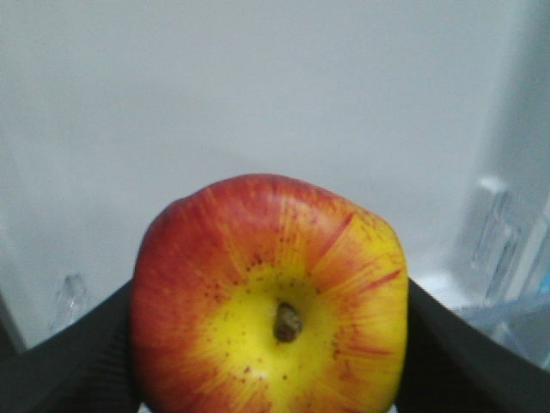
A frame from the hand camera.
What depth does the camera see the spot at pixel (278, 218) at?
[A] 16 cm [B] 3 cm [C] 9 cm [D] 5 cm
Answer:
[C]
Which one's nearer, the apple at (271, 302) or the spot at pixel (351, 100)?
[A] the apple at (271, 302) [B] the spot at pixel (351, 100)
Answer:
[A]
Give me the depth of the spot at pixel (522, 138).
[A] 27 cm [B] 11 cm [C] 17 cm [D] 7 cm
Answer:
[A]
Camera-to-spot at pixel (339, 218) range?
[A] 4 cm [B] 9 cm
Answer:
[B]
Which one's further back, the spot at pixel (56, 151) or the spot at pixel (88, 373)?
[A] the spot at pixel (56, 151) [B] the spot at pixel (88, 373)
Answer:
[A]
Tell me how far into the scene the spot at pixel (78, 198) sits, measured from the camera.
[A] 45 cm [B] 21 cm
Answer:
[B]
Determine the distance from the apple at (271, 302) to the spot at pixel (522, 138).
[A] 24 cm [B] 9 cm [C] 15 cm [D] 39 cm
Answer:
[A]
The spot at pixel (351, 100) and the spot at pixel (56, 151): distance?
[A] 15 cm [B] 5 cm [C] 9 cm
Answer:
[A]
